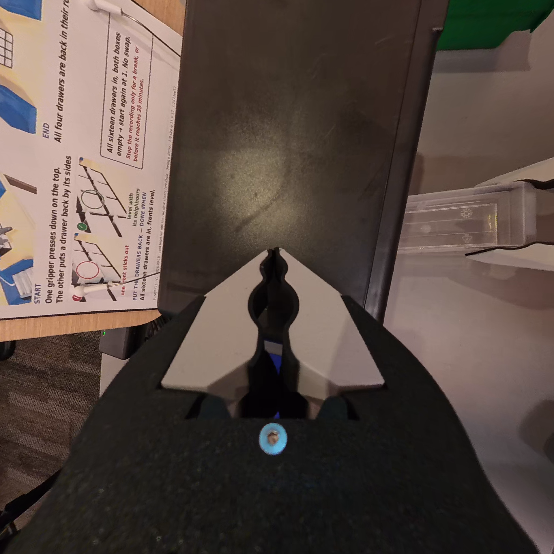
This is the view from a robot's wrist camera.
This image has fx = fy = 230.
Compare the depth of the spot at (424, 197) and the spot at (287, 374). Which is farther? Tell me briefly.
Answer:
The spot at (424, 197), I'd say.
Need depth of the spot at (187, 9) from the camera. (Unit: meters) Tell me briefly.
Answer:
The spot at (187, 9) sits about 0.155 metres away.
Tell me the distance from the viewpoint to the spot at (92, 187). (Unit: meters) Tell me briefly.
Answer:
About 0.206 metres.
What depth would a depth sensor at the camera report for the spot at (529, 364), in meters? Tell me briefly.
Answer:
0.313 metres or so.
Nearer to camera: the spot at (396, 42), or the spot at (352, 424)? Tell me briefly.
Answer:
The spot at (352, 424) is closest.
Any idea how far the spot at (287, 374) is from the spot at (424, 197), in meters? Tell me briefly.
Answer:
The distance is about 0.259 metres.
